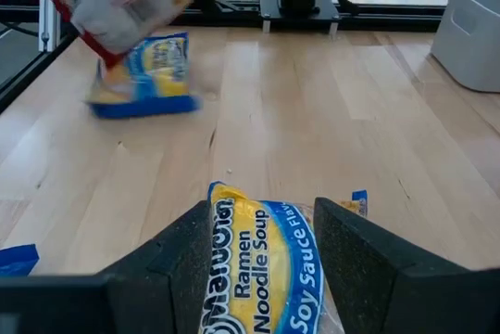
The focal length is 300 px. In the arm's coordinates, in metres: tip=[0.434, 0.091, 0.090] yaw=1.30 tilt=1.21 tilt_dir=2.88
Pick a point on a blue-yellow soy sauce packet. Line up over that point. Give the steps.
Blue-yellow soy sauce packet: at (256, 250)
Going straight down, the gripper lands at: (253, 298)
Offset right in the image ≈ 0.002 m
Offset up in the image ≈ 0.026 m
Image right, in the arm's axes = (cos(yaw), sin(yaw)) = (cos(1.30), sin(1.30)) = (0.267, 0.964)
Image up, in the arm's axes = (-sin(yaw), cos(yaw)) = (-0.964, 0.267)
Move = offset right × image right + offset up × image up = 0.002 × (0.267, 0.964) + 0.026 × (-0.964, 0.267) = (-0.025, 0.009) m
Goal = tip + move = (0.434, 0.091) + (-0.025, 0.009) = (0.409, 0.100) m
Distance to move = √((-0.025)² + 0.009²) = 0.027 m
Lined up to begin with (within 0.02 m)? 0.027 ≥ 0.02, so no
